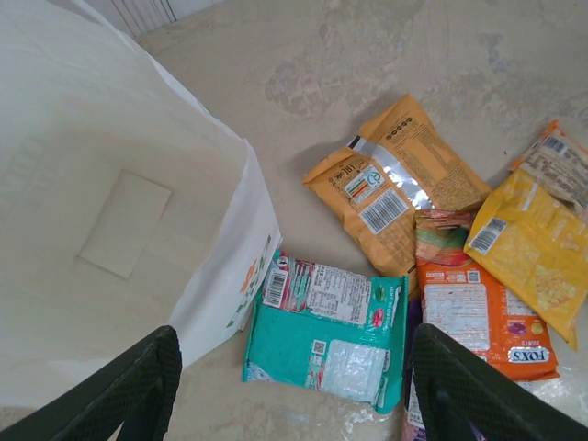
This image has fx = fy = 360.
what's the real distance the surface at <213, 375> to the surface at <177, 257>
Tell me briefly.
Answer: Around 13.1 centimetres.
How far away does the surface at <542, 205> sit from the point where this was shot? Tell me briefly.
Answer: Roughly 37.0 centimetres.
Estimate depth: the surface at <213, 375>. Tell me briefly.
Answer: 37.4 centimetres.
